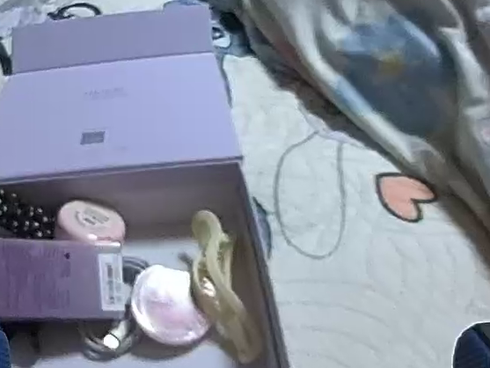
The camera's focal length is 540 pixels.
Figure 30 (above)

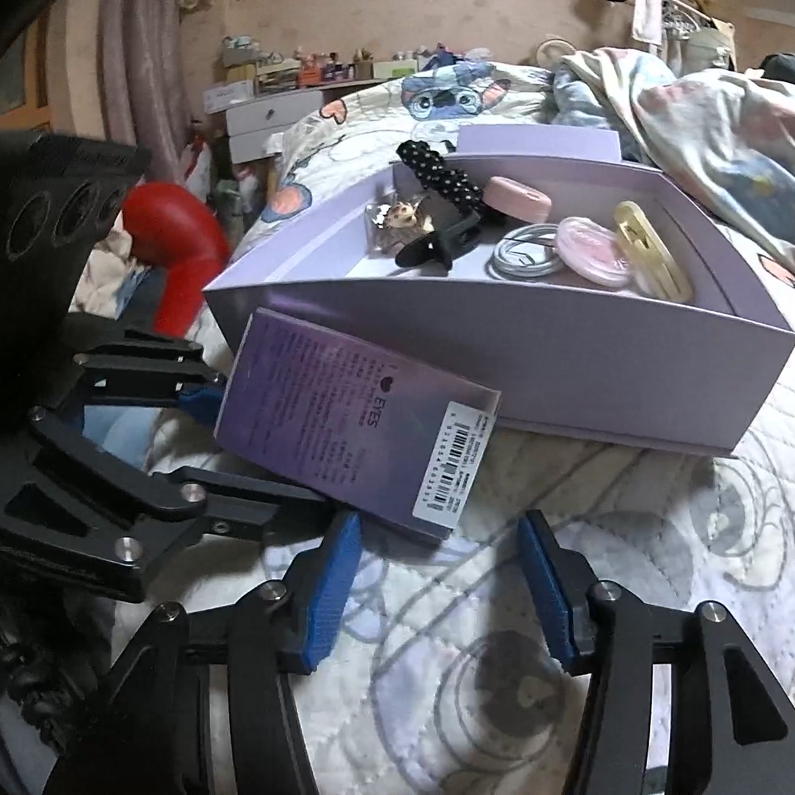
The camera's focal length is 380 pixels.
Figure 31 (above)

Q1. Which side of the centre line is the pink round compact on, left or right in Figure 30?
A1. left

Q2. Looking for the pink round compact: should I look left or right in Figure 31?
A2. right

